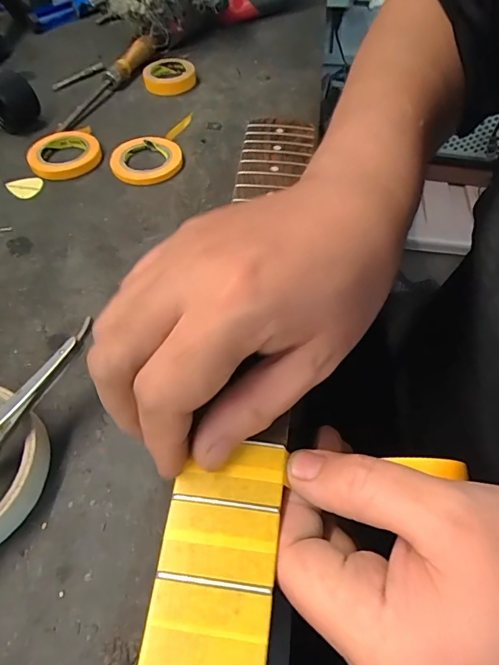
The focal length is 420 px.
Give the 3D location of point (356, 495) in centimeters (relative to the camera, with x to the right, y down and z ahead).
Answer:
(4.2, 6.3, 16.2)

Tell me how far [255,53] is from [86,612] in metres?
0.52

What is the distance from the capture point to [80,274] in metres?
0.28

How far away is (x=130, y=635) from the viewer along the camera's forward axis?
6.76 inches

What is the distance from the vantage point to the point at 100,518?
0.651 ft

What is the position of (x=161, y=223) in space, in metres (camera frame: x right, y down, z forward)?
(-0.066, -0.081, 0.312)

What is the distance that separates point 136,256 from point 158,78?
0.24m

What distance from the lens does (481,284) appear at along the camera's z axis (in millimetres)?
238

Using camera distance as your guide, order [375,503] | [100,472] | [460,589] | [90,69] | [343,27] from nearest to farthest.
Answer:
[460,589] < [375,503] < [100,472] < [90,69] < [343,27]

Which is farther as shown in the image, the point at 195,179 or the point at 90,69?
the point at 90,69

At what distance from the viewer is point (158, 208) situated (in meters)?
0.32

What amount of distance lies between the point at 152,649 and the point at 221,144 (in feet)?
1.18

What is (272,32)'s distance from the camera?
0.50 metres

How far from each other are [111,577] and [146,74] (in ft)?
1.46

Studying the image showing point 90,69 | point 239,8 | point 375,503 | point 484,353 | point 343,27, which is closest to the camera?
point 375,503

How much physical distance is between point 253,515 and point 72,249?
225 mm

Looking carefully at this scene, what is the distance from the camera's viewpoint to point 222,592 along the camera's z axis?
0.16 metres

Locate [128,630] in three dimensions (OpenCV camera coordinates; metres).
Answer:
(-0.050, 0.124, 0.173)

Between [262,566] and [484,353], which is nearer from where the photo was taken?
[262,566]

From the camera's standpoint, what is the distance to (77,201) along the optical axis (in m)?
0.33

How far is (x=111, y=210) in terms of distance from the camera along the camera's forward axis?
32.2cm

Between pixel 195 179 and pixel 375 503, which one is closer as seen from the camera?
pixel 375 503

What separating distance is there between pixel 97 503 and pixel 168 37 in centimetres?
48.1
